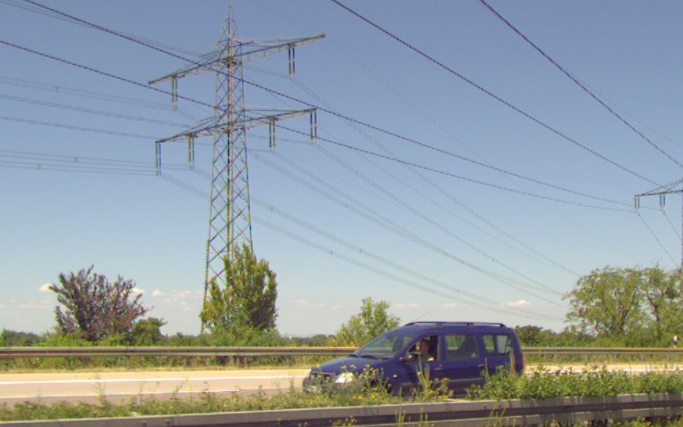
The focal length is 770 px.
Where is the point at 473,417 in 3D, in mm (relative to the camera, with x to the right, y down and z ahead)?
(1509, 2242, 8687)

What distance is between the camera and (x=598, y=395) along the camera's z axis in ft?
32.4

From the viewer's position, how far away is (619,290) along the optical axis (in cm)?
6335

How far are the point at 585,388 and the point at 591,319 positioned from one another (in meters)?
60.6

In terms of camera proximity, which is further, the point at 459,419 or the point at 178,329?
the point at 178,329

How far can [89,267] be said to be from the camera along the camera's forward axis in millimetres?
31132

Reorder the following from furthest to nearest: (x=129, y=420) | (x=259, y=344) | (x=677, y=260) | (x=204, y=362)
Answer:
1. (x=677, y=260)
2. (x=259, y=344)
3. (x=204, y=362)
4. (x=129, y=420)

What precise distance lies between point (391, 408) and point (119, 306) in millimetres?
25618

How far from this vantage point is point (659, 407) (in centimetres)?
1081

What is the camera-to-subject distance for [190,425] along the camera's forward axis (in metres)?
6.90

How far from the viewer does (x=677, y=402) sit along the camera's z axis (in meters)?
10.6

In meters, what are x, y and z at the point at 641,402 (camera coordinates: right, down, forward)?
(4.02, 2.42, 10.26)

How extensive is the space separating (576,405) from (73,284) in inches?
1000

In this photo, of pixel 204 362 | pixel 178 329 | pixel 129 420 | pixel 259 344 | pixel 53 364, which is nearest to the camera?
pixel 129 420

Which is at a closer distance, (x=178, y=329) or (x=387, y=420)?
(x=387, y=420)

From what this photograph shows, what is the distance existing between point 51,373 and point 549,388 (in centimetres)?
1461

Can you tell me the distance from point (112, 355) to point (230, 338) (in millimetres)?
4460

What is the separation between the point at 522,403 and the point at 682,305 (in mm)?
62132

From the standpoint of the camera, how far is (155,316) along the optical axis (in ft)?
103

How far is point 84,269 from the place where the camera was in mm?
30603

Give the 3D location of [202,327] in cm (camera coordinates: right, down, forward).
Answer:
(-548, 429, 2975)

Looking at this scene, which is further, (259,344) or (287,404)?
(259,344)

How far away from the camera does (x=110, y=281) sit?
1234 inches
